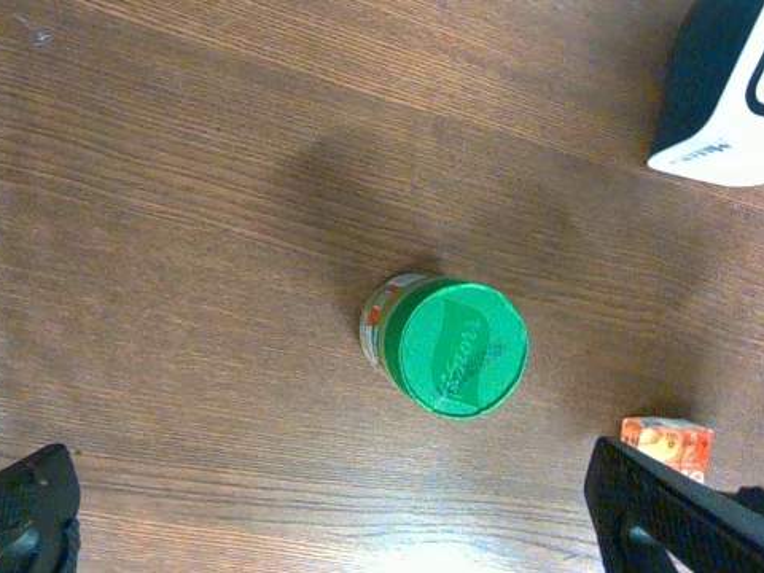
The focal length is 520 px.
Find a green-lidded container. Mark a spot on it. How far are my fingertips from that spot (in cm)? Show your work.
Where the fingertips would meet: at (330, 470), depth ≈ 9.5 cm
Green-lidded container: at (441, 327), depth ≈ 24.2 cm
Forward = object depth - fingertip depth = 24.2 - 9.5 = 14.7 cm
Right of the fingertips ≈ 5.0 cm
Down from the fingertips ≈ -1.5 cm
Straight-line distance = √(forward² + right² + down²) = √(14.7² + 5.0² + (-1.5)²) = 15.6 cm
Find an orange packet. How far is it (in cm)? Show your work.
Pixel: (672, 440)
Opposite edges: (622, 422), (709, 457)
Size in the image = √((709 - 622)² + (457 - 422)²) = 94 px
Real size ≈ 6.0 cm
Depth = focal length · real size / size in the image = 520 · 6.0 / 94 = 33.2 cm
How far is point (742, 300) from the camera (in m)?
0.370
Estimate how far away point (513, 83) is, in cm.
32.8
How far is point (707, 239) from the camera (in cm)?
36.1
